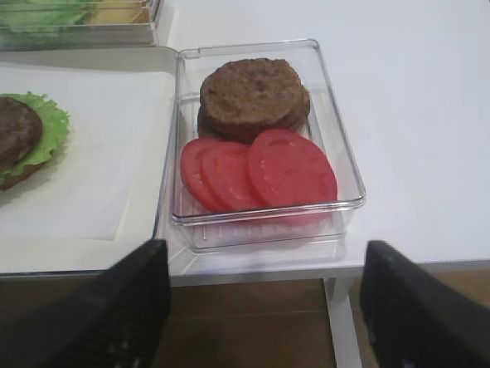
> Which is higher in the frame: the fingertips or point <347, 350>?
The fingertips.
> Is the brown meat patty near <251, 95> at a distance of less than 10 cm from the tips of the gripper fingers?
No.
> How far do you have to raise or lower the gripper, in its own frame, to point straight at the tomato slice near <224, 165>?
2.9 cm down.
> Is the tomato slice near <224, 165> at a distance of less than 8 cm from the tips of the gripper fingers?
No.
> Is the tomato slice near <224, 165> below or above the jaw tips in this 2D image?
Above.
